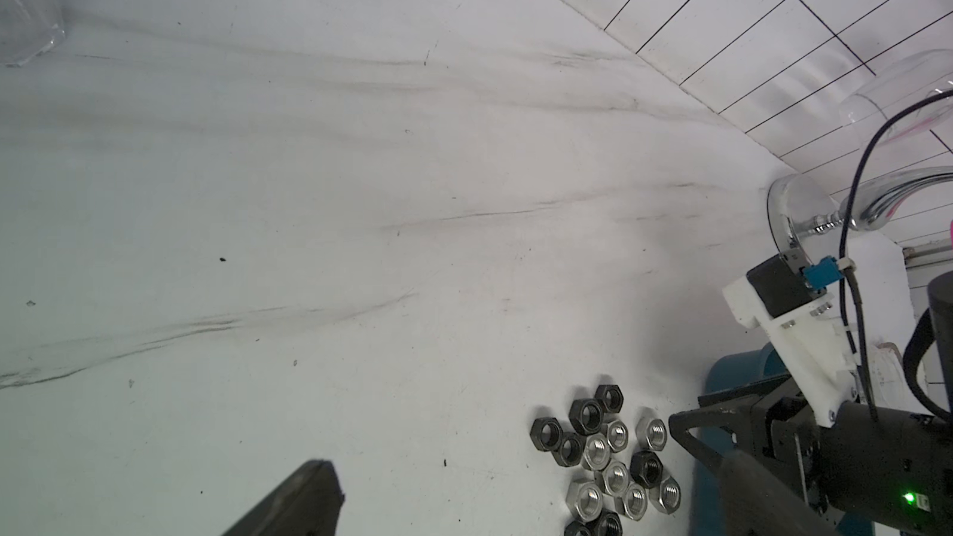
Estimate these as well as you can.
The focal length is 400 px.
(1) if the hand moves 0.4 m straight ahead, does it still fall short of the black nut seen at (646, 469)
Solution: no
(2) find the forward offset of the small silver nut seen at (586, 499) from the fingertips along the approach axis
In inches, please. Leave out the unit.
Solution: 5.0
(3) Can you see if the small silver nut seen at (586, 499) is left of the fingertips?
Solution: no
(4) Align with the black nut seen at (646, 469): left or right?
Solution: right
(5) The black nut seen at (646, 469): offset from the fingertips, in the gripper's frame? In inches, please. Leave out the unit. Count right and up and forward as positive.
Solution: (4.4, -8.6, 6.2)
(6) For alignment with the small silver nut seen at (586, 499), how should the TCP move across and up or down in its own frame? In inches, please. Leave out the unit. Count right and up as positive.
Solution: (2.2, -8.2)
